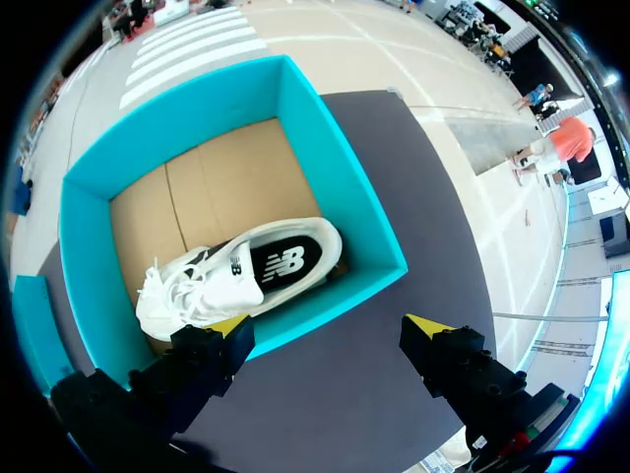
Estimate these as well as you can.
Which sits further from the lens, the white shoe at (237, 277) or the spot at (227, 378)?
the white shoe at (237, 277)

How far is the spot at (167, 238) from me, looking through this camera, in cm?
24.3 cm

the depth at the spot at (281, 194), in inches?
11.6 in

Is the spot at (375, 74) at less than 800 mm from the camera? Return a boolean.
false

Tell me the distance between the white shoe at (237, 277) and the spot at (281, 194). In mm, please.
163 mm

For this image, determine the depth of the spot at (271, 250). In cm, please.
23.9 cm

